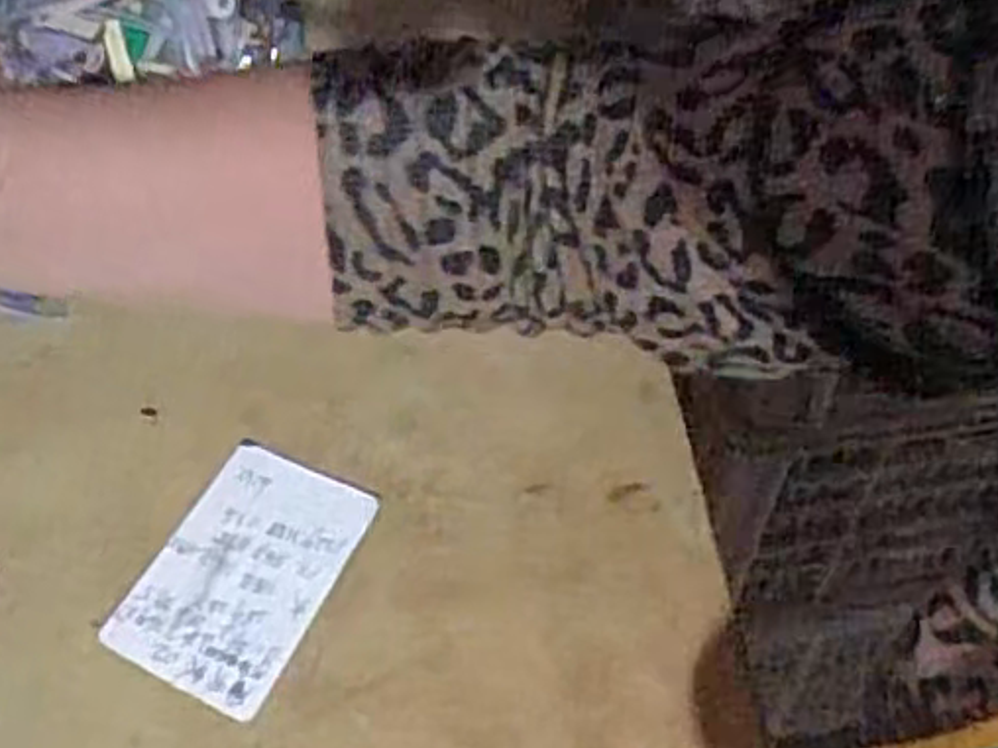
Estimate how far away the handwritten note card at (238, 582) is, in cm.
41.8
